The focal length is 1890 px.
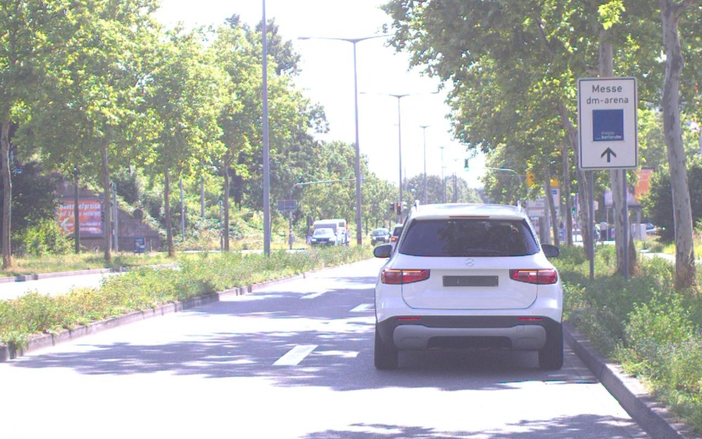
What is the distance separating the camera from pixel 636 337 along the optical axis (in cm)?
1815

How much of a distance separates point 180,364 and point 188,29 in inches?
2191

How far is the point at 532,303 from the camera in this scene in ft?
56.6

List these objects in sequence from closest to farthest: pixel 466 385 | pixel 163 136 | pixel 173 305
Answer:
1. pixel 466 385
2. pixel 173 305
3. pixel 163 136

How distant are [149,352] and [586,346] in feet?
16.2

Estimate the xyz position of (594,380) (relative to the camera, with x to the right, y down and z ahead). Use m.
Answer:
(2.22, 1.46, 17.13)

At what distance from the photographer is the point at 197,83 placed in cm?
7277

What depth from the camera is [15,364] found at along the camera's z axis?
18.9m

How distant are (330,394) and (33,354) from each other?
18.1ft

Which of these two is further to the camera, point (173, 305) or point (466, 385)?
point (173, 305)

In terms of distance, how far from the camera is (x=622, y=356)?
17608 mm

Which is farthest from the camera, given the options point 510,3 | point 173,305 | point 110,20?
point 110,20

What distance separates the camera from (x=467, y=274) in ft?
56.8

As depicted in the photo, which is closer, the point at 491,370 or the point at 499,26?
the point at 491,370

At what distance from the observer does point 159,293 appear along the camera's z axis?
2926cm

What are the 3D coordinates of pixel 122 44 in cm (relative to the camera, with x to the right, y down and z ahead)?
(-715, -544, 5936)

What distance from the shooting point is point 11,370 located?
17955 mm

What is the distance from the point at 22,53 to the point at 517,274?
139 ft

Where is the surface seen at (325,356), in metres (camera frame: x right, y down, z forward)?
(-0.27, 1.42, 19.72)

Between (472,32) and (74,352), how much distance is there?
20325mm

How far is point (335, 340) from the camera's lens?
2255 cm

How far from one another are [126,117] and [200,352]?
5086 centimetres

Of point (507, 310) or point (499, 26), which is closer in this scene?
point (507, 310)
